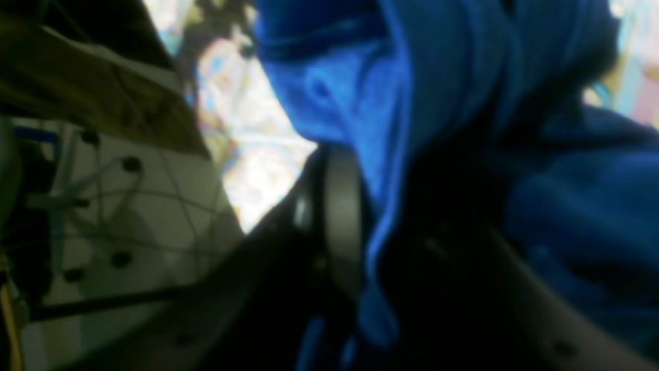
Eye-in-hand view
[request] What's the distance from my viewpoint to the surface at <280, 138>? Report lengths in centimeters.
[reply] Around 29.2 cm.
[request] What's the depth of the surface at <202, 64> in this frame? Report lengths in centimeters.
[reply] Around 34.8 cm.
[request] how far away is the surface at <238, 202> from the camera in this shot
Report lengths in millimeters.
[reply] Around 312 mm.
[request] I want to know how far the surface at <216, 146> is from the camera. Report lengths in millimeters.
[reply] Around 330 mm.
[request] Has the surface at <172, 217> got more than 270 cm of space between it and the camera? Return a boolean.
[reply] False
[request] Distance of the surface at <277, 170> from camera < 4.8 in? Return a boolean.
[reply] False
